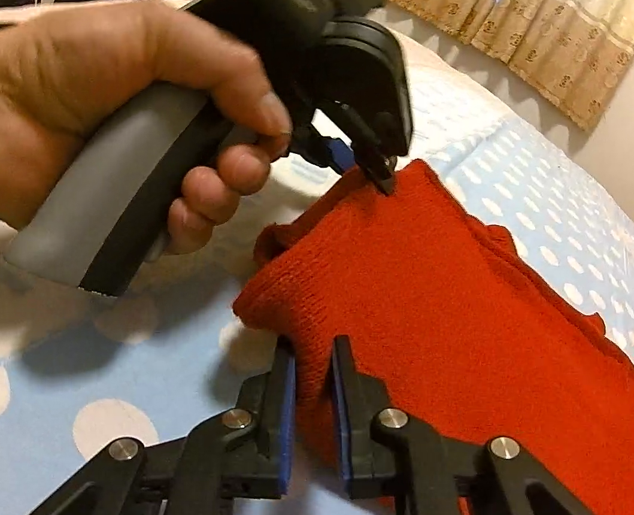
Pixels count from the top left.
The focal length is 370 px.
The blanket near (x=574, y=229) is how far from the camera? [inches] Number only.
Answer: 18.2
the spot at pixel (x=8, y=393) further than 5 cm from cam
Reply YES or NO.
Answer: YES
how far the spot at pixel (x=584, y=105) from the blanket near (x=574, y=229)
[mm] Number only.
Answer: 1553
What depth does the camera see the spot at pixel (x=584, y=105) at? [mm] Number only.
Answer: 1402
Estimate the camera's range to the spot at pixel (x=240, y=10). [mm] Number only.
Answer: 99
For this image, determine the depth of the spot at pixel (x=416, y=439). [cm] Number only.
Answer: 6.9
